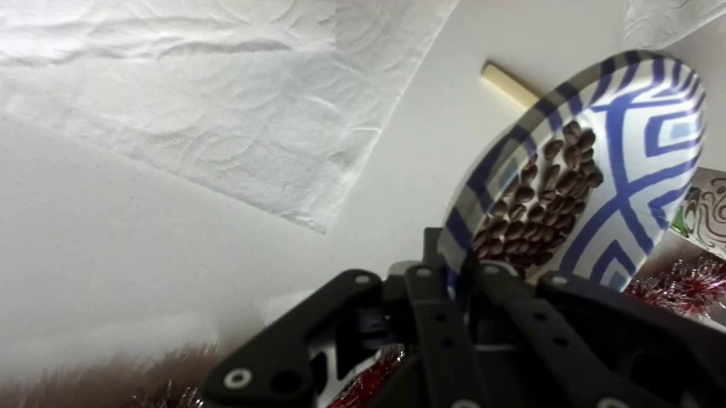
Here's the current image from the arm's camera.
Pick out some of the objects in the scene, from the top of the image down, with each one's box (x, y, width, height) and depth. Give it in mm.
1. white paper towel: [0, 0, 457, 232], 209 mm
2. brown coffee bean: [563, 121, 19, 23], 171 mm
3. brown coffee bean: [577, 130, 19, 22], 175 mm
4. brown coffee bean: [543, 139, 21, 21], 173 mm
5. brown coffee bean: [563, 146, 19, 25], 180 mm
6. brown coffee bean: [587, 171, 16, 17], 189 mm
7. brown coffee bean: [556, 171, 21, 23], 186 mm
8. brown coffee bean: [515, 186, 20, 17], 180 mm
9. brown coffee bean: [539, 190, 18, 16], 186 mm
10. brown coffee bean: [509, 205, 17, 17], 183 mm
11. brown coffee bean: [528, 205, 18, 18], 189 mm
12. brown coffee bean: [488, 219, 20, 20], 184 mm
13. brown coffee bean: [504, 221, 20, 19], 189 mm

